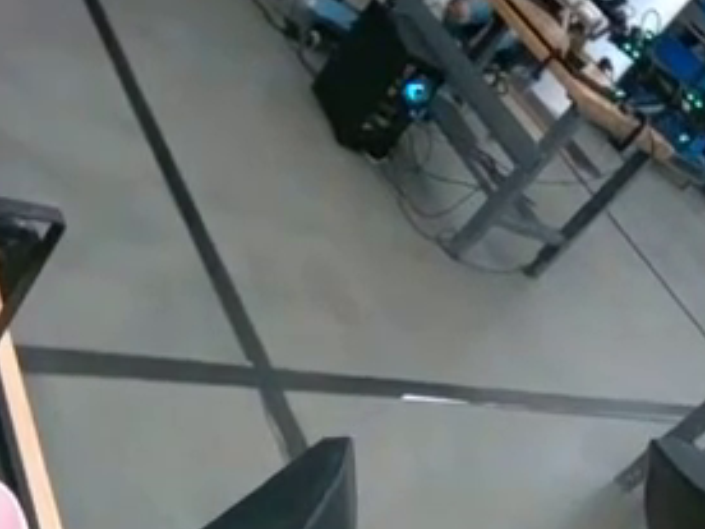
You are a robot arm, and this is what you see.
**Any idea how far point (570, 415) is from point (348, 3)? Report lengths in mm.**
2624 millimeters

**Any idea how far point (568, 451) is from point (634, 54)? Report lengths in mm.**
1650 millimeters

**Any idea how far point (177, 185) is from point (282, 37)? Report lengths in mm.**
1734 millimeters

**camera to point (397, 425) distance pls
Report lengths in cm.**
235.6 centimeters

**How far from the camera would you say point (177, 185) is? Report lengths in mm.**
2617 millimeters

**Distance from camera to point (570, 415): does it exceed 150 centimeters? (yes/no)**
yes

